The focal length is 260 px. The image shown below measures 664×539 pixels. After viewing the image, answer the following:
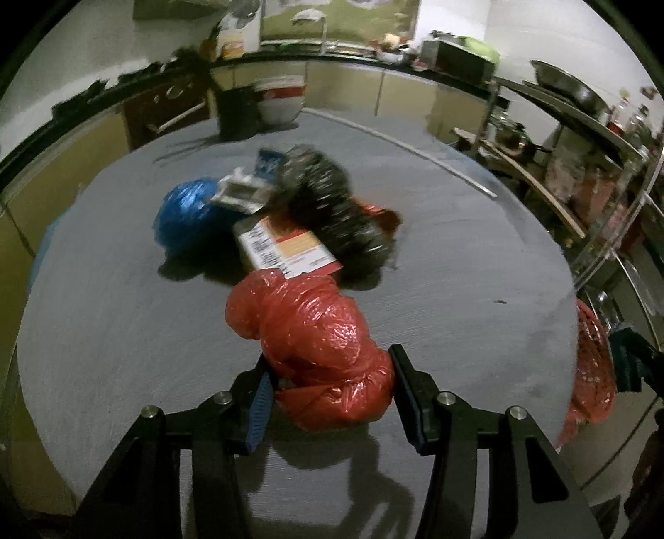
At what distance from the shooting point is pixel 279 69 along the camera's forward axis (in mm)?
1017

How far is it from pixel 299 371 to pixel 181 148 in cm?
50.3

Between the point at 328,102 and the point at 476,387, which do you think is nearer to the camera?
the point at 476,387

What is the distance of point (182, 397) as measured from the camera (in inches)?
5.49

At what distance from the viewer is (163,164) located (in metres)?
0.339

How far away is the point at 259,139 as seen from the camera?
40.7 centimetres

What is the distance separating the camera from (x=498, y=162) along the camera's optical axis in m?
0.905

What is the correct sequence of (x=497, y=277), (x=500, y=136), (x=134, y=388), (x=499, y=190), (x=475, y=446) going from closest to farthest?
(x=475, y=446), (x=134, y=388), (x=497, y=277), (x=499, y=190), (x=500, y=136)

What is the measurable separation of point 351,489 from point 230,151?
0.468m

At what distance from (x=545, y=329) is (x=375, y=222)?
21.9 centimetres

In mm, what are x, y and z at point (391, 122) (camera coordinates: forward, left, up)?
(564, -160, 429)

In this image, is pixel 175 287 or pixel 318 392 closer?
pixel 318 392

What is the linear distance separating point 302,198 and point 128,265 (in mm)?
196

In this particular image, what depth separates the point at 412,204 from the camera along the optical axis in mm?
304

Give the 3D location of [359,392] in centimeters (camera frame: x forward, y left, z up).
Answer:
(8.8, -1.1, -4.0)

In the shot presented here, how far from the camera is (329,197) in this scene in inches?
7.02

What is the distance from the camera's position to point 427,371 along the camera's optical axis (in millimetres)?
170

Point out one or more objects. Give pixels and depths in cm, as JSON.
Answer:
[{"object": "white strip", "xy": [419, 149], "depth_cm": 44.4}, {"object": "black bin", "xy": [237, 112], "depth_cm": 36.1}, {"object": "small white box", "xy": [241, 193], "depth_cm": 17.9}, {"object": "dark crumpled bag", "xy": [332, 207], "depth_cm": 18.3}, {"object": "crumpled red plastic bag", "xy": [320, 344], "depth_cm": 9.3}, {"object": "blue bag", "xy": [187, 212], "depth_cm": 17.3}]
